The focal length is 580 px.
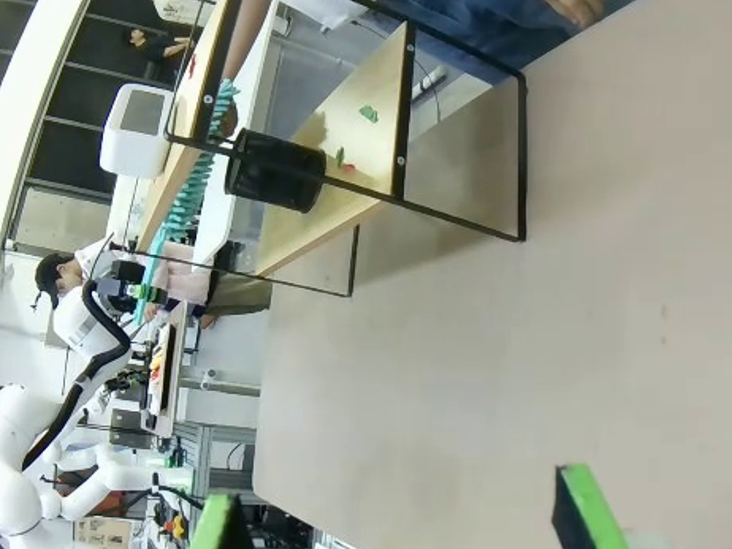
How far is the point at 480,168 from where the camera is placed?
2.100 ft

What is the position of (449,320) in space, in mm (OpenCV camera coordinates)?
(96, 52, 660)

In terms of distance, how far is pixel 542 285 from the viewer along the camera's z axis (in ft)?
1.739

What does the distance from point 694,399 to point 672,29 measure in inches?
12.18

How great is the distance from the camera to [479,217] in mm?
622

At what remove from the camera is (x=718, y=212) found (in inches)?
14.63

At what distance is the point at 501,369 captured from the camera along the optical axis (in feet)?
1.846

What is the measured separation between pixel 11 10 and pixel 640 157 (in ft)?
15.742

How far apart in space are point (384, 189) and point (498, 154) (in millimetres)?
200

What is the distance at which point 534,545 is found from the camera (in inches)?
18.62

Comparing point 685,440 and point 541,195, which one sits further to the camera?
point 541,195

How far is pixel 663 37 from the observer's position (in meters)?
0.429

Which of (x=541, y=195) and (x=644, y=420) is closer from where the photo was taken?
(x=644, y=420)

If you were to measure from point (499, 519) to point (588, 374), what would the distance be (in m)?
0.178

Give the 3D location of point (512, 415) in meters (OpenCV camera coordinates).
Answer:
(0.142, 0.135, 0.536)

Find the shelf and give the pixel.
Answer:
(327, 187)

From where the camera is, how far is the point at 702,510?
1.041ft

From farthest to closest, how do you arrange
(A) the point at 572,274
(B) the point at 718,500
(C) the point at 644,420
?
1. (A) the point at 572,274
2. (C) the point at 644,420
3. (B) the point at 718,500
